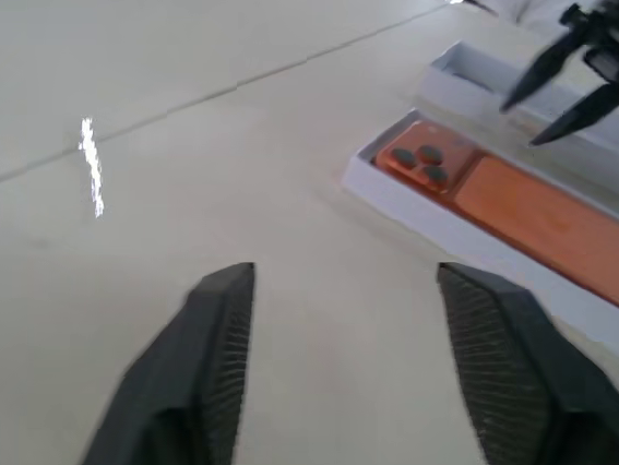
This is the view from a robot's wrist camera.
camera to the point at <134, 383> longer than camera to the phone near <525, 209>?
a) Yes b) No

b) No

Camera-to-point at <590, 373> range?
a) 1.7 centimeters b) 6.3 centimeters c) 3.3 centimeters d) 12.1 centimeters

b) 6.3 centimeters

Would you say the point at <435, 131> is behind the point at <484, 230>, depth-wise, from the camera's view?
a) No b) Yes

b) Yes

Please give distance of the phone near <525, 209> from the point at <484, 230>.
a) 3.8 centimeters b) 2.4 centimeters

a) 3.8 centimeters

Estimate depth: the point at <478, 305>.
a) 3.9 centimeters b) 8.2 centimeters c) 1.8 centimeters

b) 8.2 centimeters

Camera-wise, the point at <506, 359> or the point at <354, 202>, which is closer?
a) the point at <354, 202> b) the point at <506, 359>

b) the point at <506, 359>

